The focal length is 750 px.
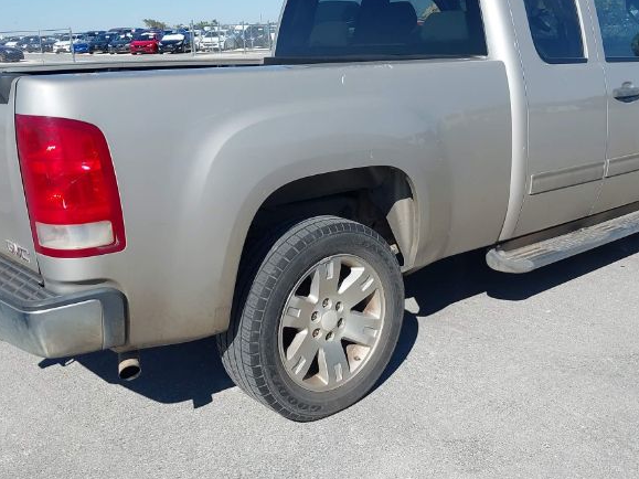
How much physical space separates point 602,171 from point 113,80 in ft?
9.26

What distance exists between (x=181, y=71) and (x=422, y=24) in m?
1.88

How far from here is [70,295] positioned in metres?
2.47

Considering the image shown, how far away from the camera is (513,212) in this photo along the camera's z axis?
12.3 ft

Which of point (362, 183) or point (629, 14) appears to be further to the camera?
point (629, 14)

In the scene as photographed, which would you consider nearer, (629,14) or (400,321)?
(400,321)

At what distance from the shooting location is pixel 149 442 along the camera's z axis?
304cm

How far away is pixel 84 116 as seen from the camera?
7.62 feet

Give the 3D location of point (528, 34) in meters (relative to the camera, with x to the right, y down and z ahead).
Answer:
(1.04, -1.02, 3.69)

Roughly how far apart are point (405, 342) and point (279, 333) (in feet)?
3.66

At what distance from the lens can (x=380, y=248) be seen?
3.19 meters

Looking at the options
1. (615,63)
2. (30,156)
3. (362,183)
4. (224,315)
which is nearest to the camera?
(30,156)

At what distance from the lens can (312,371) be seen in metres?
3.21

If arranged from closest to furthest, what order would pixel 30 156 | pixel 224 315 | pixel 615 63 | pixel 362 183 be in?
pixel 30 156, pixel 224 315, pixel 362 183, pixel 615 63

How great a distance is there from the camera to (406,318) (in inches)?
166

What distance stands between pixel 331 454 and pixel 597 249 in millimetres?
3196

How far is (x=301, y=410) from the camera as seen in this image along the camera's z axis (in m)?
3.08

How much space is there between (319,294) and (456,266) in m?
2.27

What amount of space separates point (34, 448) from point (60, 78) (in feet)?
4.98

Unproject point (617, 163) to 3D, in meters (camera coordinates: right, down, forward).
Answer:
(1.68, -0.43, 4.20)

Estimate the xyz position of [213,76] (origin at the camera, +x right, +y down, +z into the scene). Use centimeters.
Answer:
(-37, -57, 257)

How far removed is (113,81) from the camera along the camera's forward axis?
2371 millimetres

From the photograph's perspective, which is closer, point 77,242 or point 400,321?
point 77,242
